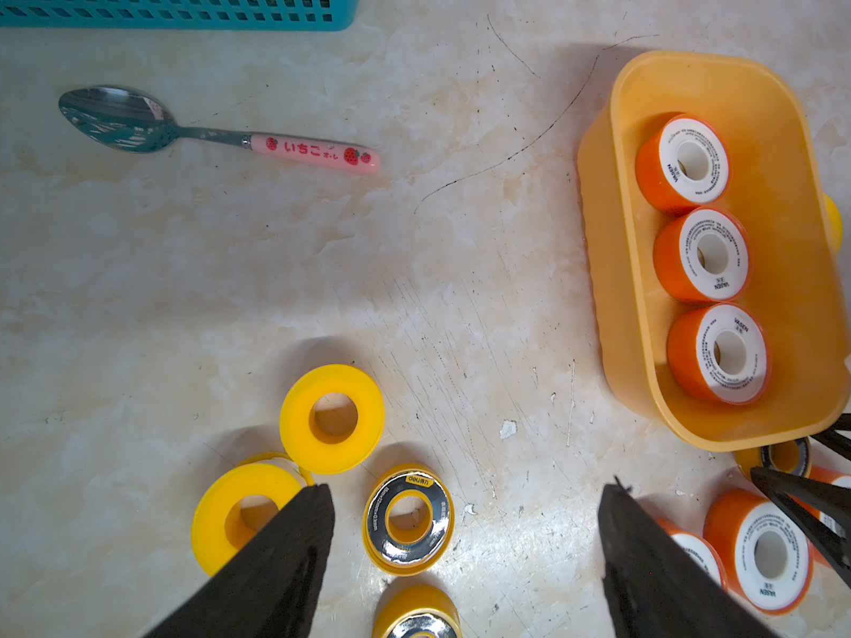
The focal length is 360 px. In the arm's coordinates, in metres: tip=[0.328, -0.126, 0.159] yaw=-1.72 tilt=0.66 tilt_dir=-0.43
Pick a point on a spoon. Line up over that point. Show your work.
Spoon: pixel (219, 136)
Where the gripper would land: (411, 428)
Error right in the image ≈ -0.126 m
Error up in the image ≈ 0.173 m
Image right, in the arm's axes = (cos(yaw), sin(yaw)) = (cos(-1.72), sin(-1.72)) = (-0.149, -0.989)
Image up, in the arm's axes = (-sin(yaw), cos(yaw)) = (0.989, -0.149)
Move = error right × image right + error up × image up = -0.126 × (-0.149, -0.989) + 0.173 × (0.989, -0.149) = (0.190, 0.099) m
New position = tip + move = (0.328, -0.126) + (0.190, 0.099) = (0.518, -0.027) m
Distance to move = √(0.190² + 0.099²) = 0.214 m
Lined up to begin with (within 0.02 m)? 0.214 ≥ 0.02, so no
